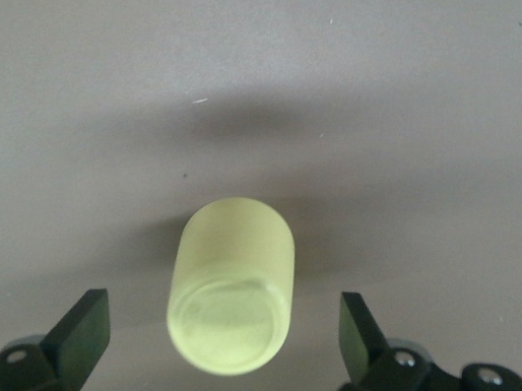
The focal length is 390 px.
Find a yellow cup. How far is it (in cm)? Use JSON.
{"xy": [233, 287], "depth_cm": 16.8}
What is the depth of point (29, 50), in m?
0.24
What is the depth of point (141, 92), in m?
0.24
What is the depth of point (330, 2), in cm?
23.4
